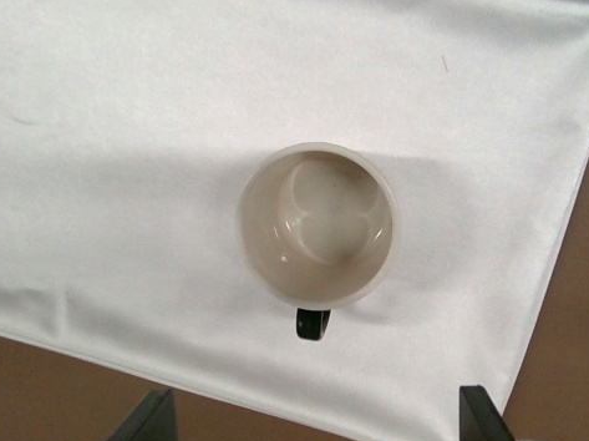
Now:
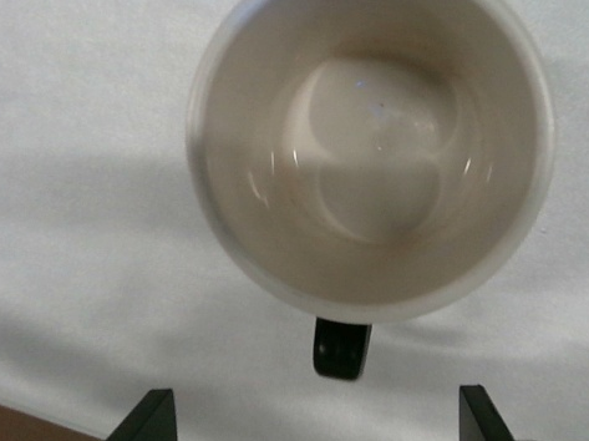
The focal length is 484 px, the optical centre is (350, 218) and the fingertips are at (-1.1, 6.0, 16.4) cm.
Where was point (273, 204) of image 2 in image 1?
[274, 246]
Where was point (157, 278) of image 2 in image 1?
[201, 286]
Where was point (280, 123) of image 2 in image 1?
[277, 197]
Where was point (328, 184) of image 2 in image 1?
[305, 231]
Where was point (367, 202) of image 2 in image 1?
[327, 241]
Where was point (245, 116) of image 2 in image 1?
[259, 203]
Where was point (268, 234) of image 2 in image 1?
[272, 266]
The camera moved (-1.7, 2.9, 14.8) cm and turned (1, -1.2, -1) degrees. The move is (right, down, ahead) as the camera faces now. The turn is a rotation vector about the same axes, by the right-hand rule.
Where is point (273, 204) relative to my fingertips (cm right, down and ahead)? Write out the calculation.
Match in image 1: (274, 246)
Lens distortion: small
Corrected for the turn = (274, 246) rotated by (-1, 1.2, 1) degrees = (284, 253)
Shift in y = 253 - 204 = 49 px
Pixels from centre = 253 - 218 = 35 px
Depth = (focal length · move down - pixels from centre · move ahead) / shift = (484 · 2.9 - 35 · 14.8) / 49 = (1403.6 - 518) / 49 = 885.6 / 49 = 18.1 cm
Right of the camera = (x - centre x) · depth / focal length = (273 - 350) · 18.1 / 484 = -2.9 cm
Down from the camera = (y - centre y) · depth / focal length = (204 - 218) · 18.1 / 484 = -0.5 cm
From the fingertips = (right, down, depth) - fingertips = (-2.9, -0.5, 18.1) - (-1.1, 6.0, 16.4) = (-1.8, -6.5, 1.7) cm
Would closing now pinch that exact spot? no
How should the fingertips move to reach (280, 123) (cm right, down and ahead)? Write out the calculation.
Match in image 1: (277, 197)
Lens distortion: small
Corrected for the turn = (277, 197) rotated by (-1, 1.2, 1) degrees = (288, 204)
Shift in y = 204 - 123 = 81 px
Pixels from centre = 204 - 218 = -14 px
Depth = (focal length · move down - pixels from centre · move ahead) / shift = (484 · 2.9 - (-14) · 14.8) / 81 = (1403.6 - (-207.2)) / 81 = 1610.8 / 81 = 19.9 cm
Right of the camera = (x - centre x) · depth / focal length = (280 - 350) · 19.9 / 484 = -2.9 cm
Down from the camera = (y - centre y) · depth / focal length = (123 - 218) · 19.9 / 484 = -3.9 cm
From the fingertips = (right, down, depth) - fingertips = (-2.9, -3.9, 19.9) - (-1.1, 6.0, 16.4) = (-1.8, -9.9, 3.5) cm
Would closing now pinch that exact spot? no
